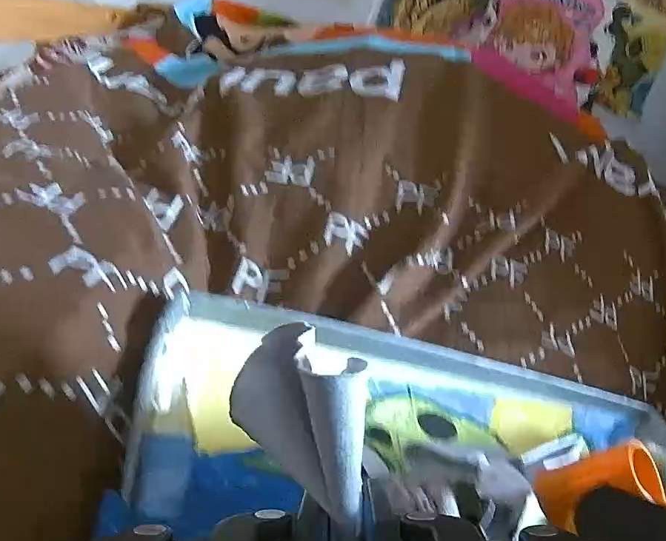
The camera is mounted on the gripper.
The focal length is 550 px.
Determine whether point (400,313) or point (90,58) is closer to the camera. point (400,313)
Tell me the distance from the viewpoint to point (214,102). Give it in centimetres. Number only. 49.7
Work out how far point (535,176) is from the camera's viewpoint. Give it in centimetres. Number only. 49.9
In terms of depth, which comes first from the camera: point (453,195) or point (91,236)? point (91,236)
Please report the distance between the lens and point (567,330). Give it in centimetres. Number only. 42.1
